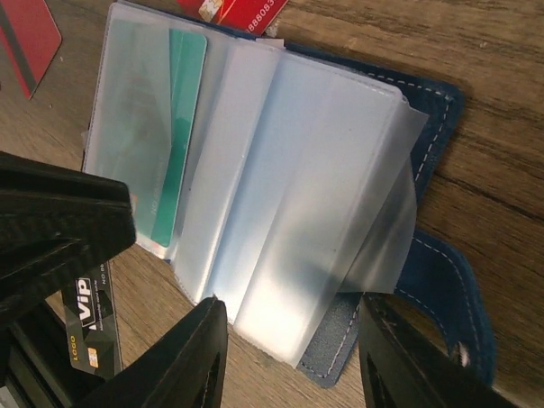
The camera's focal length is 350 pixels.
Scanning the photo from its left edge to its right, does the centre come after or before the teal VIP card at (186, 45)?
after
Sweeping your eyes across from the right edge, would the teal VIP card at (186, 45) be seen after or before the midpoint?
after
